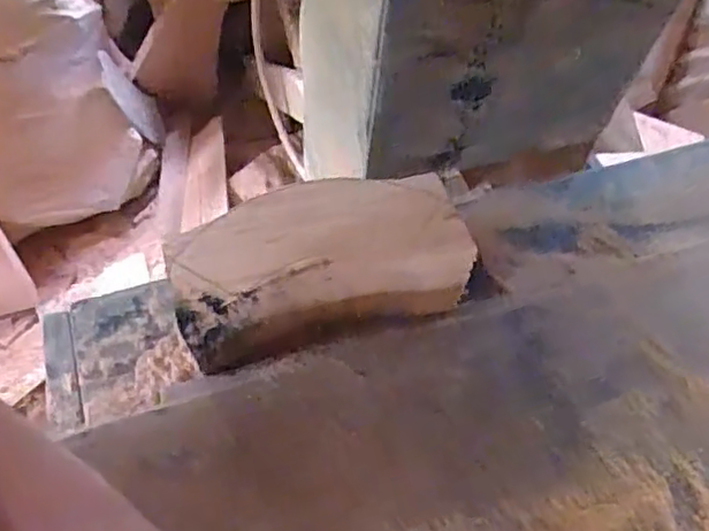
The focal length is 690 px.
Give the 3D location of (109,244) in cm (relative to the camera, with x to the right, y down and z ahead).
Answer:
(-51.6, -4.5, 144.2)

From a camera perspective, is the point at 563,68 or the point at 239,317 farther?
the point at 563,68

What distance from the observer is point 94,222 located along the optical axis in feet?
4.646

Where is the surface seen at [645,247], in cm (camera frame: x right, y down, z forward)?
(22.1, -1.4, 54.2)

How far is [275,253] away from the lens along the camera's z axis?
426 millimetres

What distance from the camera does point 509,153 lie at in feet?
1.937

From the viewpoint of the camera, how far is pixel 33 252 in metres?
1.388

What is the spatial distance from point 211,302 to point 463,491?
0.654 ft

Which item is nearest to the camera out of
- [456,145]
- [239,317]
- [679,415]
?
[239,317]

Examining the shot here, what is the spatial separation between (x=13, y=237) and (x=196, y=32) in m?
0.555

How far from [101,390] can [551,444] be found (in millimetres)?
308

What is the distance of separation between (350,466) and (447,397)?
0.262 feet

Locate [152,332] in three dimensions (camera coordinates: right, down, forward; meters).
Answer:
(-0.148, 0.049, 0.502)

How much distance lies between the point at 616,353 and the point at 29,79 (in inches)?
44.57

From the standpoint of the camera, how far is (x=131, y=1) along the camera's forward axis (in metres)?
1.607

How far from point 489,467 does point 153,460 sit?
215mm

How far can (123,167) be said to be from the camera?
1.399m

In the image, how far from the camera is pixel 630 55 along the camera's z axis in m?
0.517

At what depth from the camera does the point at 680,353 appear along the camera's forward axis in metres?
0.494

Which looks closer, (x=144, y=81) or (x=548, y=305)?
(x=548, y=305)

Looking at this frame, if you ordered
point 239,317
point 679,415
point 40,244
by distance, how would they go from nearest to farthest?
point 239,317, point 679,415, point 40,244

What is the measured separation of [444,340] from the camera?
48.9 cm

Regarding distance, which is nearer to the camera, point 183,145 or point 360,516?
point 360,516
